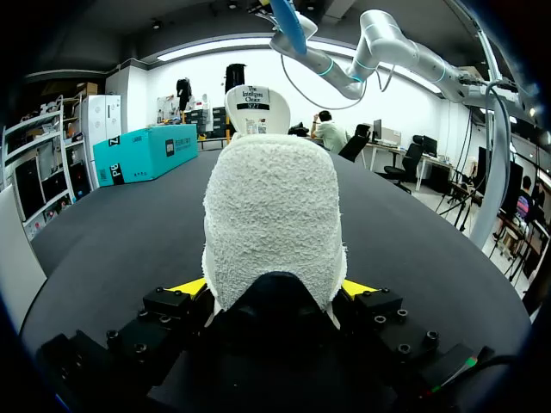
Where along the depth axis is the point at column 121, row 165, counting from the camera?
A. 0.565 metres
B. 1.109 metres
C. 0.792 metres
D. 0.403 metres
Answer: D.
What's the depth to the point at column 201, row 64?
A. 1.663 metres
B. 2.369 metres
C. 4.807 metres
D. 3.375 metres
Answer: B.
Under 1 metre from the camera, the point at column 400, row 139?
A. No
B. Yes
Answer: A.
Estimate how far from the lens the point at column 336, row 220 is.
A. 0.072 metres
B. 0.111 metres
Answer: A.
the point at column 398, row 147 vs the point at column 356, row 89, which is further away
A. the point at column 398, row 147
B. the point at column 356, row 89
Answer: A.
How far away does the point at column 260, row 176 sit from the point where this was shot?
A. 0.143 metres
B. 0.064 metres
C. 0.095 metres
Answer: B.
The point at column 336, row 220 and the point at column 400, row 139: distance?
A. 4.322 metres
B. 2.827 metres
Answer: A.
